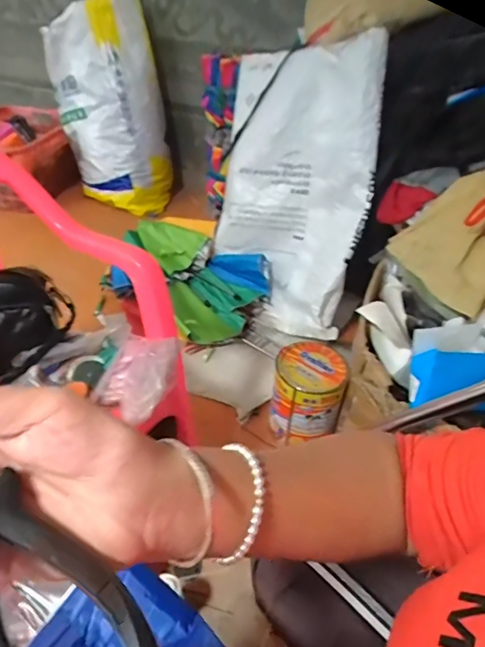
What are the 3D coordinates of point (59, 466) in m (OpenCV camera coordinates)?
(-0.073, 0.057, 0.177)

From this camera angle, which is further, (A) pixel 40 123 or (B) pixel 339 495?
(A) pixel 40 123

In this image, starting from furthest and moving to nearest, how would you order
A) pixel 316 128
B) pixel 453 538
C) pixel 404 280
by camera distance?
pixel 316 128
pixel 404 280
pixel 453 538

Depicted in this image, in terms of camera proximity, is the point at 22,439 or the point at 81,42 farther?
the point at 81,42

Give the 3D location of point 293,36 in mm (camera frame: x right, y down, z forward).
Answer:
(187, -1045, 1624)

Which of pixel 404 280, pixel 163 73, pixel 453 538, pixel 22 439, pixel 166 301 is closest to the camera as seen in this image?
pixel 22 439

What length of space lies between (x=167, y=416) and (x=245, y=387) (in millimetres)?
414

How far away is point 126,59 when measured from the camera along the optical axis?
1720 millimetres

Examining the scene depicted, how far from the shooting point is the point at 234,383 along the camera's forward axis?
114.6cm

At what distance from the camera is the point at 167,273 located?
1.32 meters

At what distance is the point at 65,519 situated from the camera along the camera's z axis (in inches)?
7.17

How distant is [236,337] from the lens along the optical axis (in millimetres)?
1232

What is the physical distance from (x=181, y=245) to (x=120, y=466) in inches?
47.56

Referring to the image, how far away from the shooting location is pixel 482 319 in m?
0.80

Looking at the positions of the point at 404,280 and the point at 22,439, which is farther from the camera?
the point at 404,280

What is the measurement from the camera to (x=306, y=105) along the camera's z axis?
1130mm

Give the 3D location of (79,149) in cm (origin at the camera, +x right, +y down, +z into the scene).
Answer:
(-67.0, -71.5, 183.1)

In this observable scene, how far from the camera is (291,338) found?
124.1 cm

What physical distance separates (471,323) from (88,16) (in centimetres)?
171.6

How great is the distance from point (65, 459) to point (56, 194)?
2.02m

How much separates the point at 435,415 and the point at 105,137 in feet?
5.25

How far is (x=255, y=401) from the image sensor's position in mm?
1113

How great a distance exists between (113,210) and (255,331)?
0.98 m
